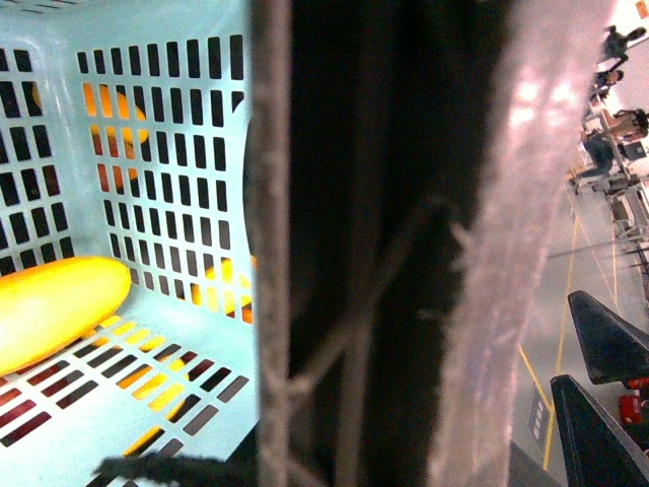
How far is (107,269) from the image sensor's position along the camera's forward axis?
29.2cm

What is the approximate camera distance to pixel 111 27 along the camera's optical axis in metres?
0.254

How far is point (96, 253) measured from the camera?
0.333 meters

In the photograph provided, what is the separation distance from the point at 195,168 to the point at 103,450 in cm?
17.6

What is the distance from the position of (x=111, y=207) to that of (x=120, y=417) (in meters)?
0.162

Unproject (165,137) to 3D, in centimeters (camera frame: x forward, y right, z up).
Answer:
(27.1, -10.7, 7.5)

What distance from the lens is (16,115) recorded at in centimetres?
26.5

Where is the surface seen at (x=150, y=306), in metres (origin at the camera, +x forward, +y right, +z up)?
(0.322, -0.138, -0.046)

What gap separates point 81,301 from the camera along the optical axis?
0.273m

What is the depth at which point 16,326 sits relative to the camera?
0.801 ft

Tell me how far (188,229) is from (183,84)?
3.91 inches

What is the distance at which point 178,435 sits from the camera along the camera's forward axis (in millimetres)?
228

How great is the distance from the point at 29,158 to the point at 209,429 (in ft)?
0.726

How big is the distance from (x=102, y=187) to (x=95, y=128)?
0.045m

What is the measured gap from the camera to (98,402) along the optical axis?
249mm

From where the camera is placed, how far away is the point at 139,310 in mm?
319

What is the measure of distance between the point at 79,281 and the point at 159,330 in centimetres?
6.5

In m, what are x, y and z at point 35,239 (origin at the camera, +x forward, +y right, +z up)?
(0.293, -0.211, 0.007)
